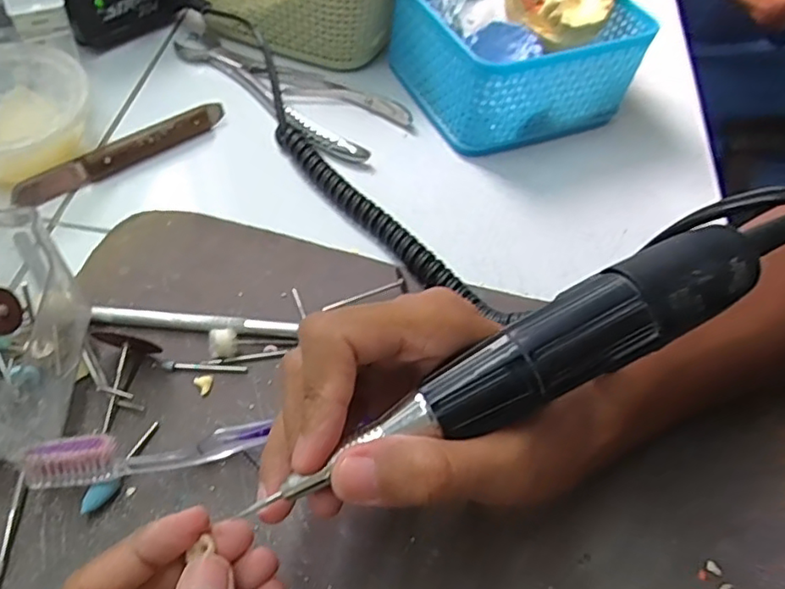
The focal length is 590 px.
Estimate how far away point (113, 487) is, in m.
0.258
